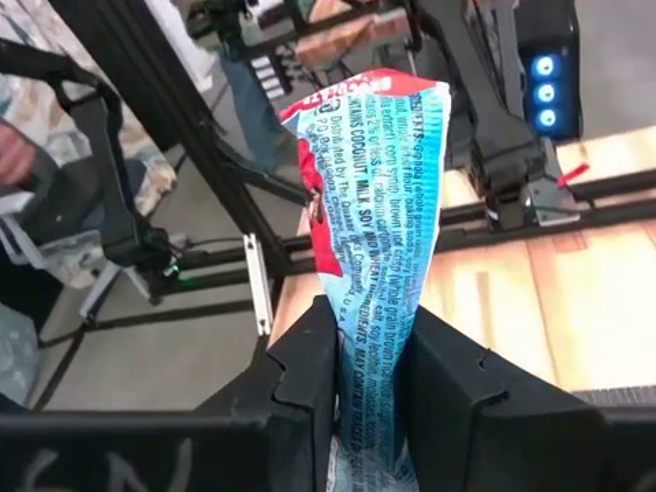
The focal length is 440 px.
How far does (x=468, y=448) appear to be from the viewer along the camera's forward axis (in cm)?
6.4

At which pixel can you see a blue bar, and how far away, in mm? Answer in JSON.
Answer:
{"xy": [372, 205], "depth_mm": 83}

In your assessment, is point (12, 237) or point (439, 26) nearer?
point (439, 26)

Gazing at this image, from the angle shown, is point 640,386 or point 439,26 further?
point 439,26

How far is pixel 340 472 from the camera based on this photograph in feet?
0.311

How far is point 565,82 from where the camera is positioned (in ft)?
5.654

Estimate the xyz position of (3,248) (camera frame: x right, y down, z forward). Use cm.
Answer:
(-165.8, 1.0, 225.7)

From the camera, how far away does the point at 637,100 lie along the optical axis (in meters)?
1.992

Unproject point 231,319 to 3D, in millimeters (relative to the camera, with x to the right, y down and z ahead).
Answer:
(-425, 322, 1972)

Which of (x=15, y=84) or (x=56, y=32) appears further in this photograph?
(x=56, y=32)

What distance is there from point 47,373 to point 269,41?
1.895 metres

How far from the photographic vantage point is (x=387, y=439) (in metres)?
0.091

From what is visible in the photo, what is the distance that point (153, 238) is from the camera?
2.540ft

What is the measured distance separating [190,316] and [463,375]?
215.2 cm

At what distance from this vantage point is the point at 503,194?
583mm

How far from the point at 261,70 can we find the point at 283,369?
1.779 m

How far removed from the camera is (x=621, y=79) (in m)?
2.135

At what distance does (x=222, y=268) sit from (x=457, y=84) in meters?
0.511
